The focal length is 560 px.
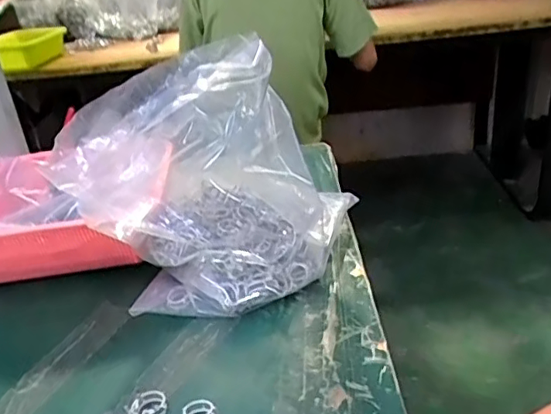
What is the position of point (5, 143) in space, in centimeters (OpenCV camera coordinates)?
(-35.0, -8.2, 72.8)

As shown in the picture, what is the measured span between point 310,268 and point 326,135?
5.749ft

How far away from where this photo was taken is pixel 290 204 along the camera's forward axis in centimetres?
58.5

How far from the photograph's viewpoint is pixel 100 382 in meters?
0.48

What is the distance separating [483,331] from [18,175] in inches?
47.07

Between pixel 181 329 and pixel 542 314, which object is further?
pixel 542 314

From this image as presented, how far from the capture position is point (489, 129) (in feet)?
7.46

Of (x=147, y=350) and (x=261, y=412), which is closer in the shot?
(x=261, y=412)

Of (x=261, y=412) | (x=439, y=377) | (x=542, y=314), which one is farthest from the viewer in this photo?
(x=542, y=314)

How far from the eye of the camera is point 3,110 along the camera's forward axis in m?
0.71

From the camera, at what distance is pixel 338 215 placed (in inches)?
25.55

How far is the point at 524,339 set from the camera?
1.42 metres

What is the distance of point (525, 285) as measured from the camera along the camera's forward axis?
5.313 ft

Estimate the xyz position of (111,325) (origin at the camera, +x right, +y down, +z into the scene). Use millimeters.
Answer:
(-159, 115, 546)

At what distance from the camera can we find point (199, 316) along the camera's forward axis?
0.54 meters

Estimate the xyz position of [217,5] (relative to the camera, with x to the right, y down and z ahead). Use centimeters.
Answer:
(-11.5, -39.7, 111.1)

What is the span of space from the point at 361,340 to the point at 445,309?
1.14 m

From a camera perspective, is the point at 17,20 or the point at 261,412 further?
the point at 17,20

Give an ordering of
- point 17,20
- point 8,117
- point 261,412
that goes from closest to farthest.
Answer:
point 261,412 < point 8,117 < point 17,20

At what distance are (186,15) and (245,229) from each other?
0.76 meters

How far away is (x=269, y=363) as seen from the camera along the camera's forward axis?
0.47 m

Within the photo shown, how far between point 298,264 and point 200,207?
4.83 inches

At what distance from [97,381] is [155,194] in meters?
0.20
